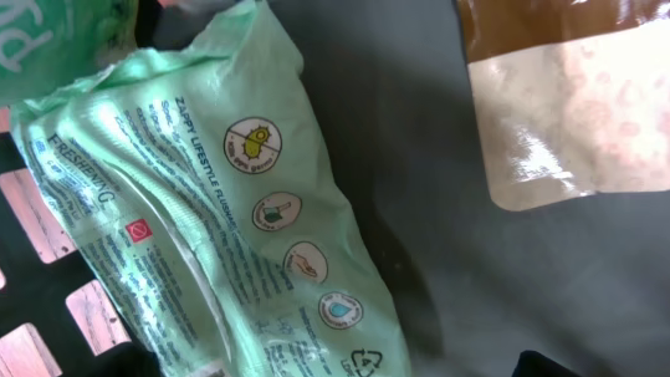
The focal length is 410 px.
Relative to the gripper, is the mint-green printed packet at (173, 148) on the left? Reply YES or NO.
YES.

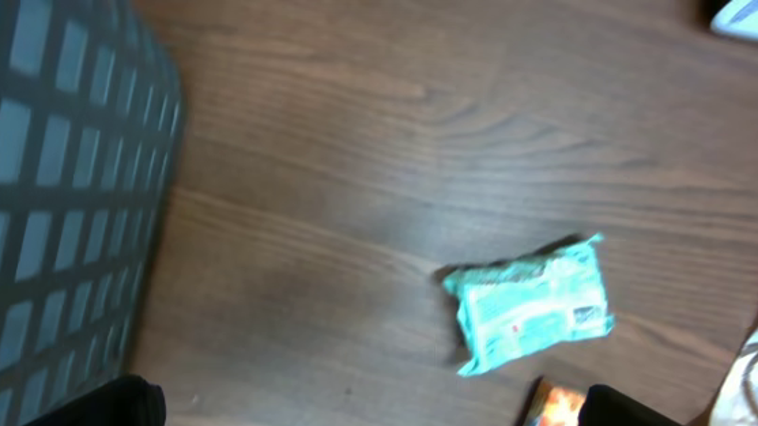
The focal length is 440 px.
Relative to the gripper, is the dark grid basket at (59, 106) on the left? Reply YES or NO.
YES.

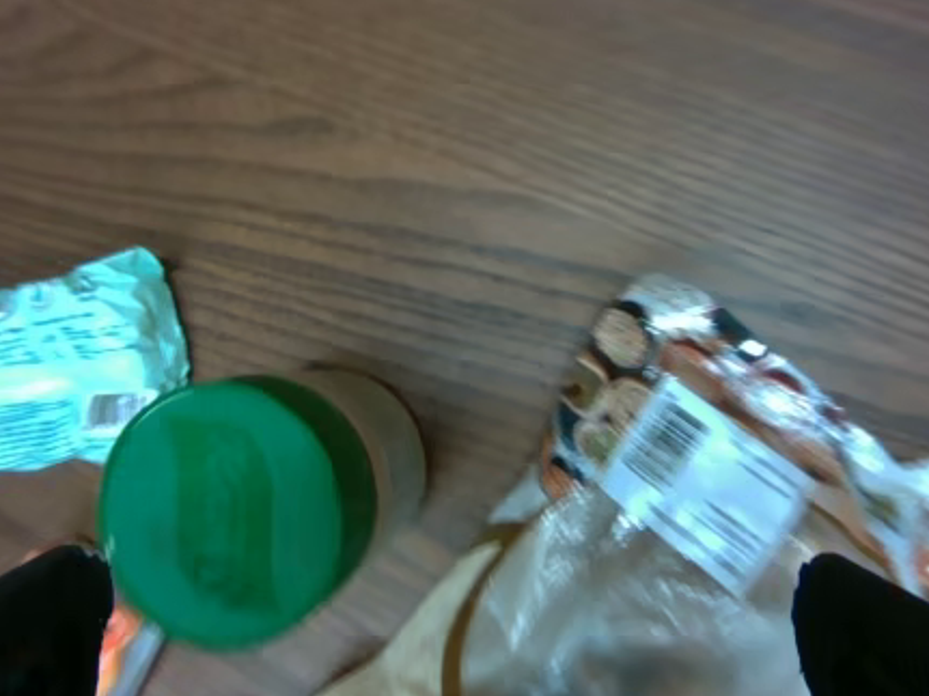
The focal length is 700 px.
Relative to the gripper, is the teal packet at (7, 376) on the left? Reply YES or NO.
YES.

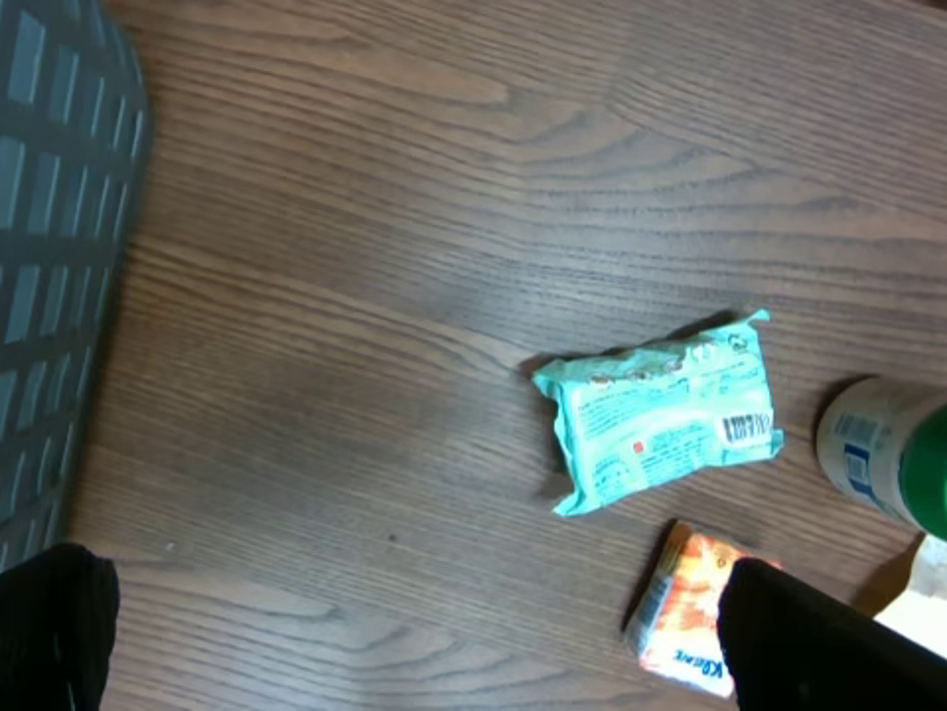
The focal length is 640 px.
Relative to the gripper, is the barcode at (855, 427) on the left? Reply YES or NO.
NO.

